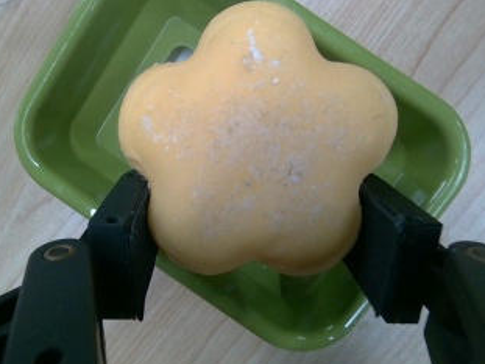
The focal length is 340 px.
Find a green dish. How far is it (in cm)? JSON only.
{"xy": [123, 35], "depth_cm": 11.9}
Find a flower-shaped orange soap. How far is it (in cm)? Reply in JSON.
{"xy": [256, 127], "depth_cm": 6.3}
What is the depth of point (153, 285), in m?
0.145
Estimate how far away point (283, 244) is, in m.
0.068
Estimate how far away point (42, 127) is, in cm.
11.3
